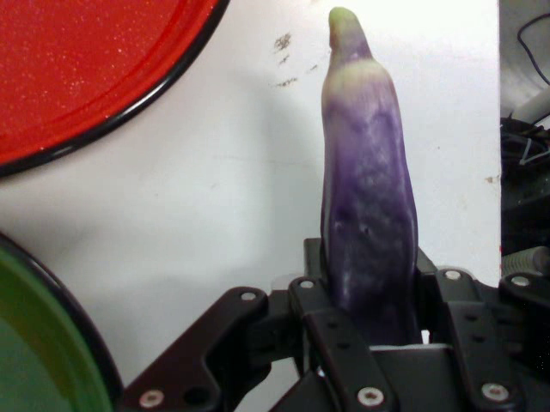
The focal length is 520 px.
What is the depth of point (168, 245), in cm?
21.4
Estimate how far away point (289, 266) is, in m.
0.218
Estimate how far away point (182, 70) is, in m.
0.203
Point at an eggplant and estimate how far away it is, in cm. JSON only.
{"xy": [367, 215], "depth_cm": 15.7}
